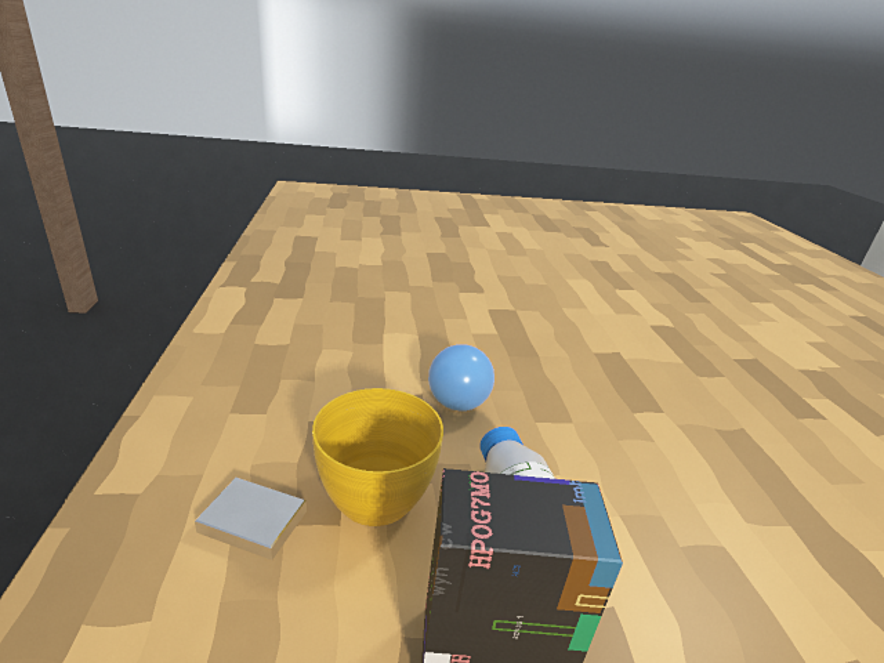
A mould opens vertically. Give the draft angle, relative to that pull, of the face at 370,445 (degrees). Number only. 21
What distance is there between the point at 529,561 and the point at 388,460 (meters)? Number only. 0.189
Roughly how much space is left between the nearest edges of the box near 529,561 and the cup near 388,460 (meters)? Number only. 0.047
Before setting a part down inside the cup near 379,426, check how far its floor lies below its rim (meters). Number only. 0.053
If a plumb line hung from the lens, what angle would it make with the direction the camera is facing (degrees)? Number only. 61
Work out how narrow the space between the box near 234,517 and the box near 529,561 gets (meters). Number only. 0.095
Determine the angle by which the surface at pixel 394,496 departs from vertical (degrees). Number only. 8
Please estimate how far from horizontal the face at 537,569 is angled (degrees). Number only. 90
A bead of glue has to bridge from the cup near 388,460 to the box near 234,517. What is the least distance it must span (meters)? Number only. 0.014
